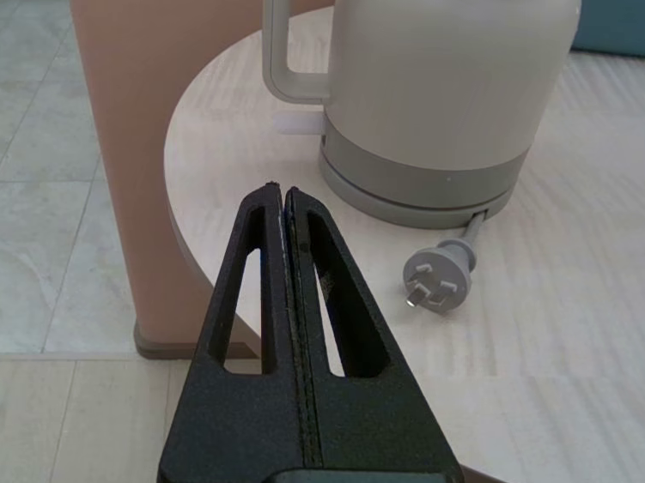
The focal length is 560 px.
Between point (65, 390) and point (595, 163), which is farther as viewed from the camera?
point (65, 390)

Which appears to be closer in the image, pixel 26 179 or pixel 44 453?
pixel 44 453

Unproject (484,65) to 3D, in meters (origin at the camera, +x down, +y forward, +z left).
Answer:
(-0.095, 0.315, -0.085)

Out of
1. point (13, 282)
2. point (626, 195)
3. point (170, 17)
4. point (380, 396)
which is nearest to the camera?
point (380, 396)

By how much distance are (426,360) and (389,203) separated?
0.112 meters

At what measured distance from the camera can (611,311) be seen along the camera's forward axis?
0.354 m

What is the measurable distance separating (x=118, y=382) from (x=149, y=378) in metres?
0.066

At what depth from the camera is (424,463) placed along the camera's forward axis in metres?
0.076

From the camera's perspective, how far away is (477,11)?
29.9cm

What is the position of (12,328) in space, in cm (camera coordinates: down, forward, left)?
(19.8, 117.6, 70.0)

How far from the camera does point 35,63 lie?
2066mm

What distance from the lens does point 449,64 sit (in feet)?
1.035

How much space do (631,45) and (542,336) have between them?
39.6 cm

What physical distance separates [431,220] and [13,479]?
965 millimetres

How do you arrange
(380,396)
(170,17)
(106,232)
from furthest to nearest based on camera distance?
1. (106,232)
2. (170,17)
3. (380,396)

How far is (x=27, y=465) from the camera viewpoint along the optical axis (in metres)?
0.973

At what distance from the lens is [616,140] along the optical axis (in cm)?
49.5

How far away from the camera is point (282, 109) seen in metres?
0.483

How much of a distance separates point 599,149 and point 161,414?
0.910 meters

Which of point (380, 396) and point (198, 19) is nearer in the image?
point (380, 396)

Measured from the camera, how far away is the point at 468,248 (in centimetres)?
34.6

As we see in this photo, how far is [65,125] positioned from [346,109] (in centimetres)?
169.5

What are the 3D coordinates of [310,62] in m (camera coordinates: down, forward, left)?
(-0.177, 0.552, 0.014)
